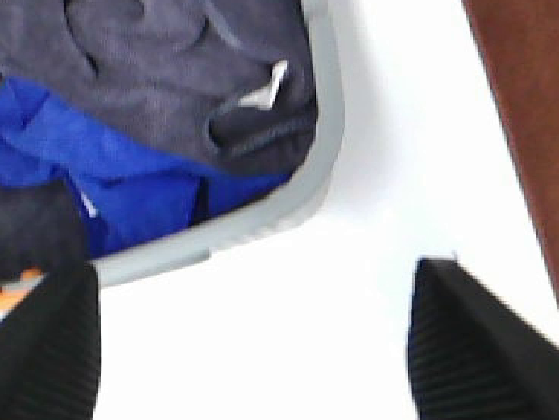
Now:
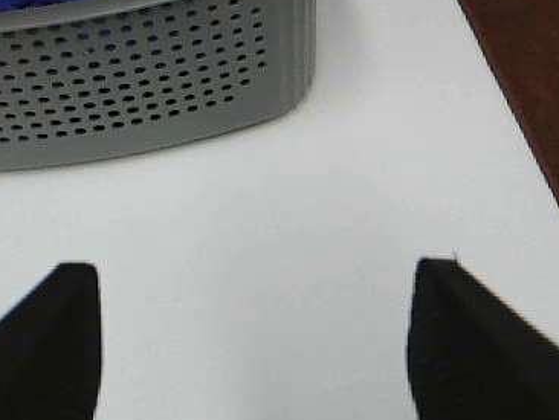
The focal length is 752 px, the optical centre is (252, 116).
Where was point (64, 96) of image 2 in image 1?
hidden
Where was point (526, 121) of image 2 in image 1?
[540, 240]
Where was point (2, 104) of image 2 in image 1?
hidden
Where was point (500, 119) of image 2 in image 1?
[514, 236]
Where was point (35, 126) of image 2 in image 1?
hidden
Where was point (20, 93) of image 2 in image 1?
hidden
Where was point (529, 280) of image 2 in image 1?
hidden
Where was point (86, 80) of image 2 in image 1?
hidden
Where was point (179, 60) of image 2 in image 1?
hidden
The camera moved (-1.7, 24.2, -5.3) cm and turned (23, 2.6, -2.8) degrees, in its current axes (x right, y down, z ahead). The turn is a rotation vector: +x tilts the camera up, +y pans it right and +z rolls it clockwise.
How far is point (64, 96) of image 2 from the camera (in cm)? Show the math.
Match in image 1: hidden, so can't triangulate
Depth ≈ 38.4 cm
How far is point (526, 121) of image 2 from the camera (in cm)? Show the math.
Match in image 1: (540, 240)
Lens distortion: small
Corrected for the turn = (540, 240) rotated by (-23, -2.6, 2.8) degrees = (531, 603)
Disparity in y = 603 - 121 = 482 px
Pixels from centre = 603 - 116 = 487 px
Depth = (focal length × move down - pixels from centre × move ahead) / disparity = (752 × 24.2 - 487 × (-5.3)) / 482 = (18198.4 - (-2581.1)) / 482 = 20779.5 / 482 = 43.1 cm
